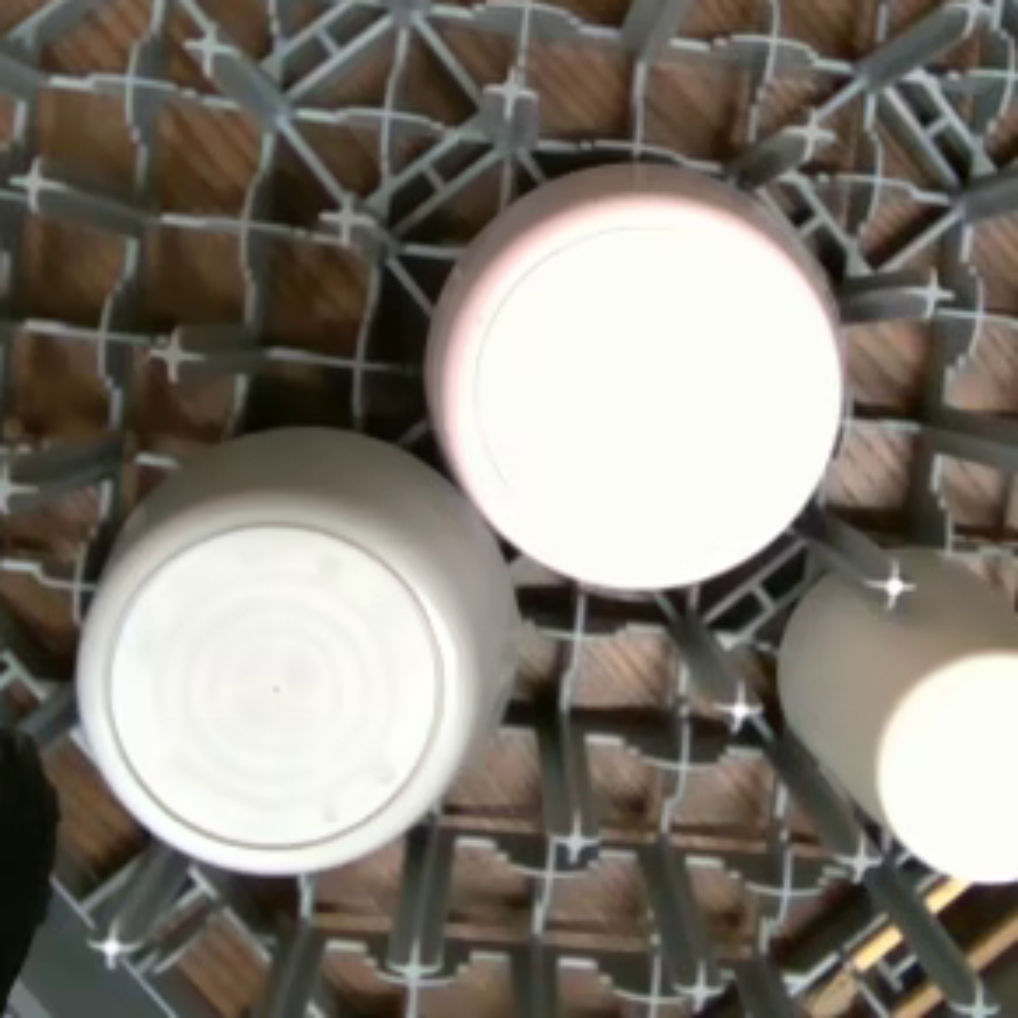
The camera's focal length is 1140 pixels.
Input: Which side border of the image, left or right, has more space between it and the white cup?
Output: Left
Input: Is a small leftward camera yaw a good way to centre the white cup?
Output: No
